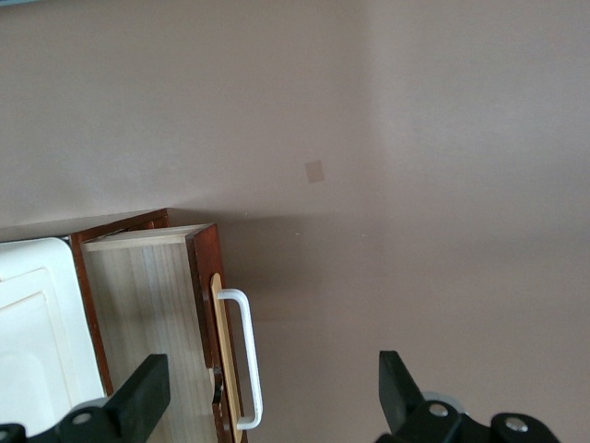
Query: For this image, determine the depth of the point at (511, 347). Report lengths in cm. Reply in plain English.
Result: Maybe 53.9 centimetres.
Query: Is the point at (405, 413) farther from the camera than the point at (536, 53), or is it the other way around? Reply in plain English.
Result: the point at (536, 53)
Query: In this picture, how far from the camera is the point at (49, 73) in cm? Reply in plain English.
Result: 52.4 centimetres.
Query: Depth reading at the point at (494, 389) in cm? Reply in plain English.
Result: About 55.4 centimetres from the camera.
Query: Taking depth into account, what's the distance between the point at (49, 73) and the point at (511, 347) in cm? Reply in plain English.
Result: About 80.3 centimetres.
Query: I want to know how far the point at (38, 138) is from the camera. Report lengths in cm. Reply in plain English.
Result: That's 54.3 centimetres.
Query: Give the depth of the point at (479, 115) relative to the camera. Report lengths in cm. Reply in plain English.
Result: Estimated at 48.6 centimetres.
